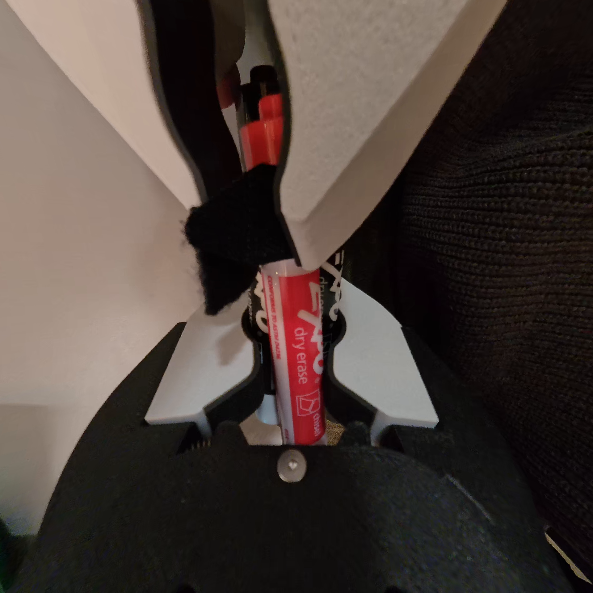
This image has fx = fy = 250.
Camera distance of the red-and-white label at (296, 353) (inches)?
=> 3.0 inches
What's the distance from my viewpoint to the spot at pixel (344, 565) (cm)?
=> 3.8 centimetres
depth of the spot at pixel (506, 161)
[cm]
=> 12.0 centimetres
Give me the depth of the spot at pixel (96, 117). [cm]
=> 10.1 centimetres
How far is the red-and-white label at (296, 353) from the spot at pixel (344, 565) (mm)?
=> 46 millimetres
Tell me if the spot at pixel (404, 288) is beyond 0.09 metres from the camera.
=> yes
